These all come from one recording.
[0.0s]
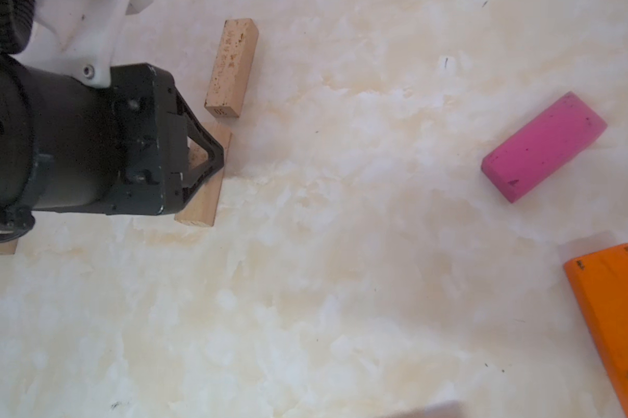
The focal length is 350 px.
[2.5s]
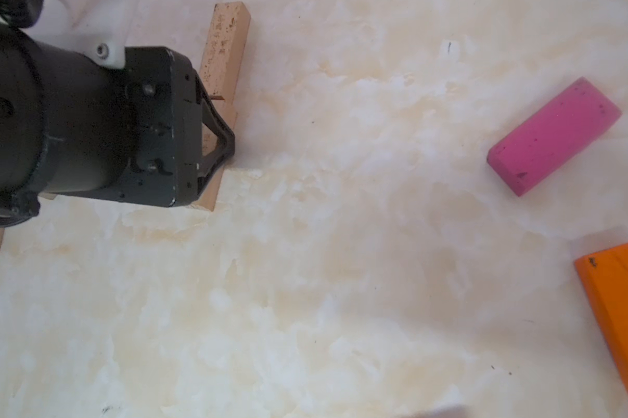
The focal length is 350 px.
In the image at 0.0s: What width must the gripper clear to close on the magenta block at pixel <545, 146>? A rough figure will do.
3 centimetres

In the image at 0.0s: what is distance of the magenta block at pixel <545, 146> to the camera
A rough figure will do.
20 centimetres

